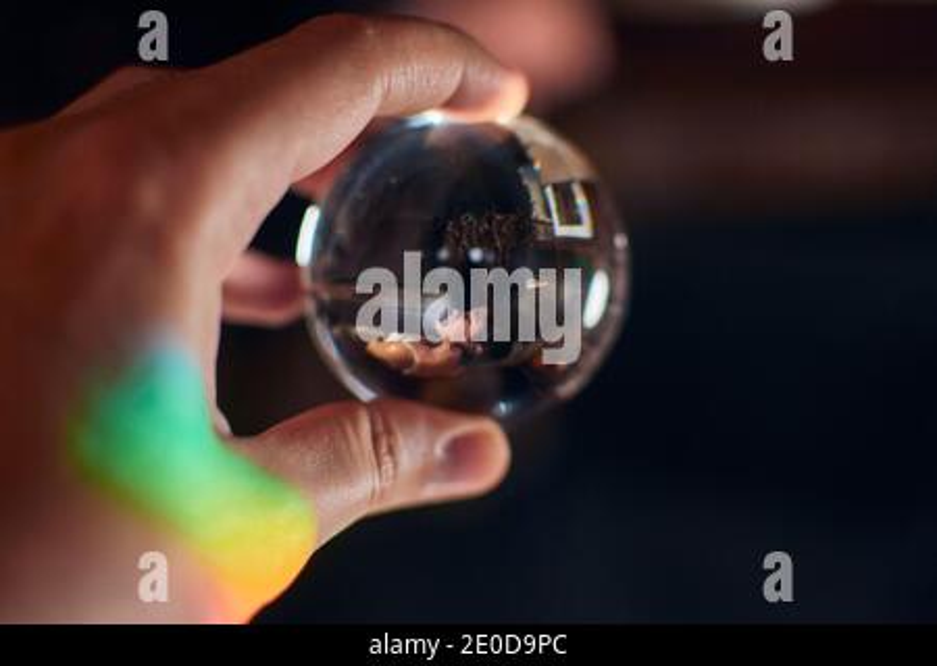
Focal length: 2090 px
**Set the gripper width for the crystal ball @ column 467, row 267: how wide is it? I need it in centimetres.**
6.0

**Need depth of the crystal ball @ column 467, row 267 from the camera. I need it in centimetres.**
36.9

